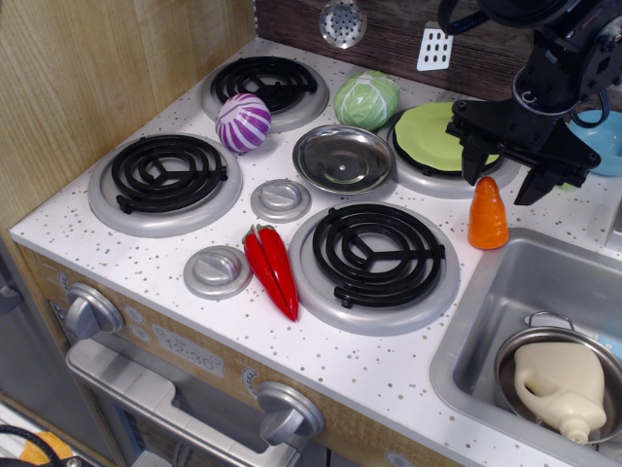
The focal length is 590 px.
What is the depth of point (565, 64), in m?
0.329
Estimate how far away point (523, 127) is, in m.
0.388
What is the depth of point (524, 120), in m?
0.382
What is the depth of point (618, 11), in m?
0.287
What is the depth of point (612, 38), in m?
0.305
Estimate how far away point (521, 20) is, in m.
0.253
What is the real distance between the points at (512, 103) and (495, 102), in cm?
1.2
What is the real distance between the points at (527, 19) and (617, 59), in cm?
10.5
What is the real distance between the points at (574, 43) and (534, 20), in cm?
5.9
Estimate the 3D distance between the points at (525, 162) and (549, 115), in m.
0.070
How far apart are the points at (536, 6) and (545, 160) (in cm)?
19.3
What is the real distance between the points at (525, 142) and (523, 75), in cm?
4.9
